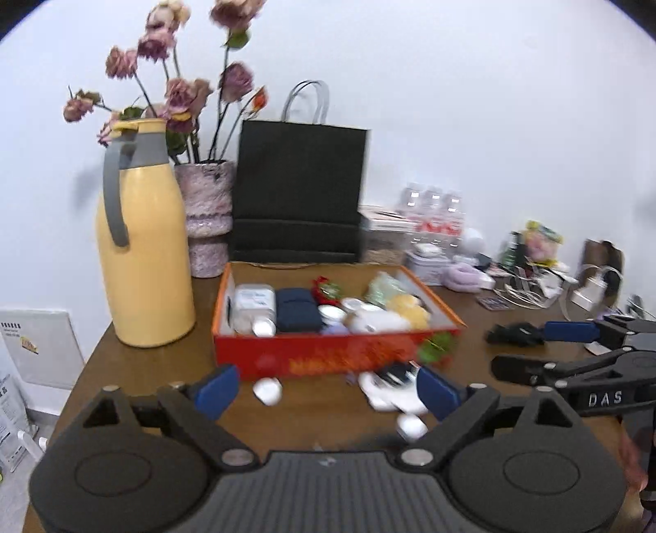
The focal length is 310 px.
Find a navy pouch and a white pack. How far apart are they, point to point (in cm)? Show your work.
Navy pouch: at (297, 314), depth ≈ 45.3 cm
White pack: at (254, 301), depth ≈ 44.7 cm
Offset in the image plane ≈ 6.7 cm
Depth offset = 45.3 - 44.7 = 0.6 cm
Total distance = √(offset in the image plane² + depth offset²) = √(6.7² + 0.6²) = 6.7 cm
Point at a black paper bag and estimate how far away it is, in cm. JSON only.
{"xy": [299, 193], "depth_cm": 56.7}
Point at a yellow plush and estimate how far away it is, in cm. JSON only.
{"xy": [408, 312], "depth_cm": 44.4}
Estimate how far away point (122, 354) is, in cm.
35.8
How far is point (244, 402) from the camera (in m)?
0.325
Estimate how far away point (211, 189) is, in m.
0.516
